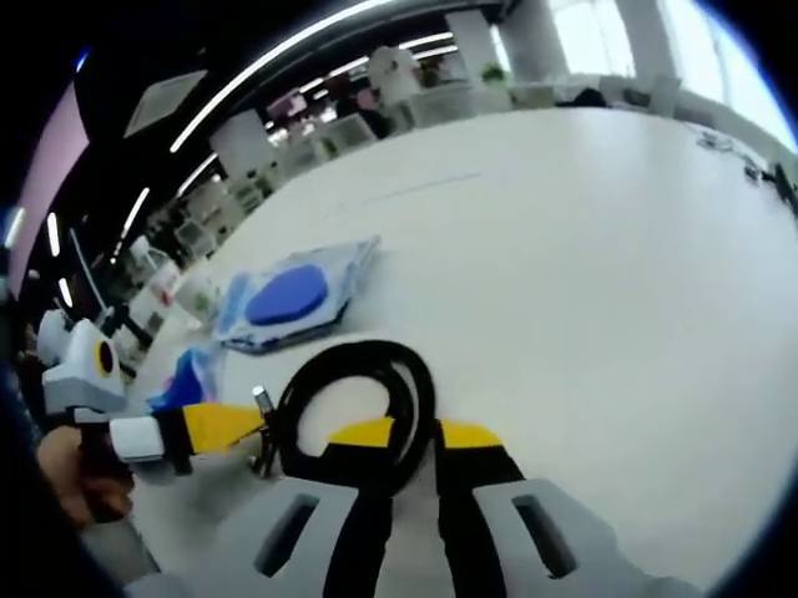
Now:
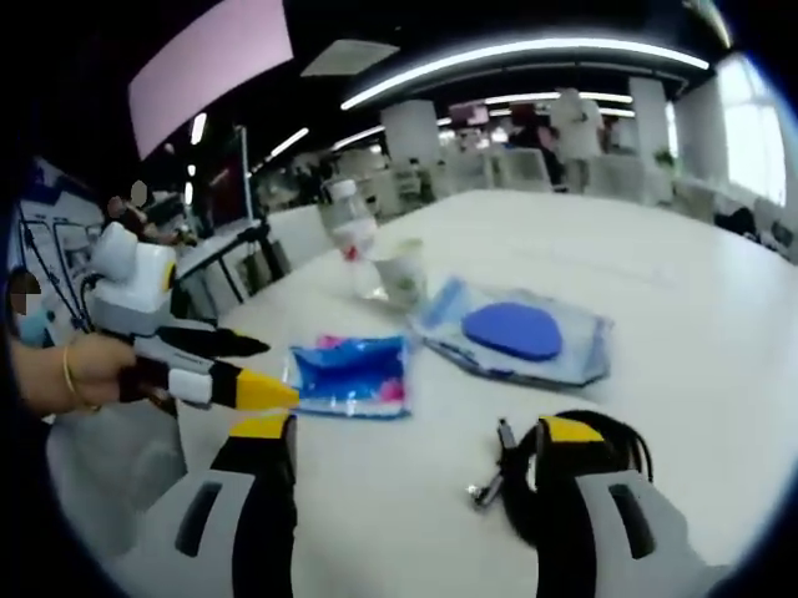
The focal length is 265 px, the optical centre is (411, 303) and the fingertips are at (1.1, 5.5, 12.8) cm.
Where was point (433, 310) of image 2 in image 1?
[225, 314]
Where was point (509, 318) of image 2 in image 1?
[280, 288]
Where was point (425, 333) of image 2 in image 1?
[221, 337]
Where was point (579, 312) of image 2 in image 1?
[342, 248]
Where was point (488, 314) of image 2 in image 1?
[265, 294]
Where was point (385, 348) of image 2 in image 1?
[185, 367]
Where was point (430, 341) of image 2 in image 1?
[227, 342]
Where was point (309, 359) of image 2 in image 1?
[157, 404]
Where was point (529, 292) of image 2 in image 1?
[297, 254]
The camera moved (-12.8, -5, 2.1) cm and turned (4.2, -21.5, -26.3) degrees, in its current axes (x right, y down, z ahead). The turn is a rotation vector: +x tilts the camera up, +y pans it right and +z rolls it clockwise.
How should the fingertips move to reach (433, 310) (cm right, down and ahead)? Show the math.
Same point in image 1: (225, 314)
Lens distortion: too large to triangulate
Depth ≈ 30.6 cm
Right of the camera = (x - centre x) * depth / focal length = (433 - 411) * 30.6 / 265 = 2.5 cm
Down from the camera = (y - centre y) * depth / focal length = (310 - 303) * 30.6 / 265 = 0.8 cm
From the fingertips = (right, down, depth) - fingertips = (2.5, 0.8, 30.6) - (1.1, 5.5, 12.8) = (1.4, -4.7, 17.8) cm
Is that point where the fingertips would close? no
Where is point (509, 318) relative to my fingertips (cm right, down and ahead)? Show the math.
Same point in image 1: (280, 288)
Lens distortion: too large to triangulate
Depth ≈ 27.3 cm
Right of the camera ≈ 10.6 cm
Down from the camera ≈ 1.6 cm
From the fingertips = (right, down, depth) - fingertips = (10.6, 1.6, 27.3) - (1.1, 5.5, 12.8) = (9.5, -3.9, 14.5) cm
Is that point where the fingertips would close? no
